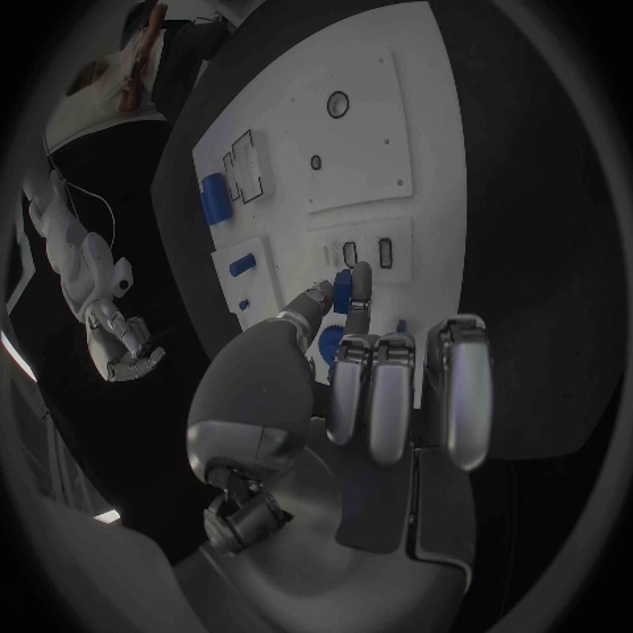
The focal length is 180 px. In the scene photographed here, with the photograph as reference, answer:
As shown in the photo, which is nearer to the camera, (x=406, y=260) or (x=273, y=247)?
(x=406, y=260)

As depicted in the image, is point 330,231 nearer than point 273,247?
Yes

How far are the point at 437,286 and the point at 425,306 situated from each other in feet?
0.069

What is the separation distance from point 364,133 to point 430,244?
0.319 feet

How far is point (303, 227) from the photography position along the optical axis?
7.90 inches

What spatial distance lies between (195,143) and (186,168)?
6.4cm

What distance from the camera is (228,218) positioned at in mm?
249

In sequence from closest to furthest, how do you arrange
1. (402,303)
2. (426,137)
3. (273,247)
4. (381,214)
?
(426,137) → (381,214) → (402,303) → (273,247)

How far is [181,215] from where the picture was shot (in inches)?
13.68

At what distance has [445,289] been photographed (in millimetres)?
149

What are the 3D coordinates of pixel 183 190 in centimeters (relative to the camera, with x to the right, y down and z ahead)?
(-31.0, -23.2, 30.4)

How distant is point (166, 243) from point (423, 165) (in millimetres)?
707

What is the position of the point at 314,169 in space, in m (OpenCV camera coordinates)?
(-0.005, -0.117, 0.156)

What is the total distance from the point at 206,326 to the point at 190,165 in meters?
0.394

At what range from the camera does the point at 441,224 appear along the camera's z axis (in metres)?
0.129

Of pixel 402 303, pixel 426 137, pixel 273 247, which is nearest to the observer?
pixel 426 137

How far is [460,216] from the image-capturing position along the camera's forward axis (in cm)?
11.7

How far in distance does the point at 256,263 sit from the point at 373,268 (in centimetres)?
16.6

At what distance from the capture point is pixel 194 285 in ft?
1.482

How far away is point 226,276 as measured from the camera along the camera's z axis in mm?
303

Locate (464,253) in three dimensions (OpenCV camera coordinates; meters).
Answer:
(0.130, -0.046, 0.128)

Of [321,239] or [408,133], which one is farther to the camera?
[321,239]

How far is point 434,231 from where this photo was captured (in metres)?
0.135
